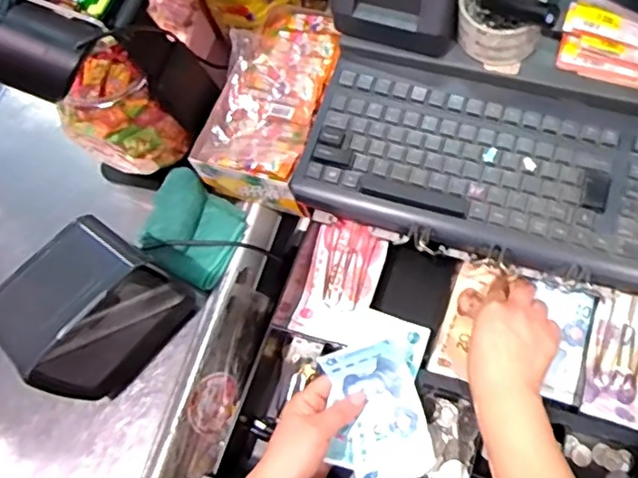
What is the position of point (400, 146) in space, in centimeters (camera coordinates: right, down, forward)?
(8.0, -9.0, 55.9)

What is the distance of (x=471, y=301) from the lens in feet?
1.947

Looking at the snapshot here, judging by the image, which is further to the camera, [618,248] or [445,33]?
[445,33]

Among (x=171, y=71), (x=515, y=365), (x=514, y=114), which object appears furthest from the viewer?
(x=171, y=71)

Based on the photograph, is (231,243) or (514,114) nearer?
(514,114)

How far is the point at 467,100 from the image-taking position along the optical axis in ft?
1.841

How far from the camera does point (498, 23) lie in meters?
0.552

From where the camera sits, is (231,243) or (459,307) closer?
(459,307)

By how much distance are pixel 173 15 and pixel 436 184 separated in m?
0.430

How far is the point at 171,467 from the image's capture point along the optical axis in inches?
24.42

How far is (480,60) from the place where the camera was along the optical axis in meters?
0.555

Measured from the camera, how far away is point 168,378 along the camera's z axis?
66.7 cm

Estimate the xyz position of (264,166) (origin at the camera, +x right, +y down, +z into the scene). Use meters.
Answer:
(-0.056, -0.079, 0.646)

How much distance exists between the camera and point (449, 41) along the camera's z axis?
0.573 meters

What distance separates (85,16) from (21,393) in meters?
0.407

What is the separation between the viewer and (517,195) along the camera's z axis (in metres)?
0.524

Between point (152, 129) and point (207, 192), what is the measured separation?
0.097 m

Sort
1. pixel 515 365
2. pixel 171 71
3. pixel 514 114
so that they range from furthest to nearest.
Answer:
1. pixel 171 71
2. pixel 514 114
3. pixel 515 365

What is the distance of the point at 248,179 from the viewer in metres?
0.646

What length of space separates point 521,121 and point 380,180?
14.9 centimetres

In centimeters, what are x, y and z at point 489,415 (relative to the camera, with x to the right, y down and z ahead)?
(13.9, 14.4, 45.9)

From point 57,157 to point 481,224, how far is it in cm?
55.6

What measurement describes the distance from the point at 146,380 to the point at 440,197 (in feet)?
1.240
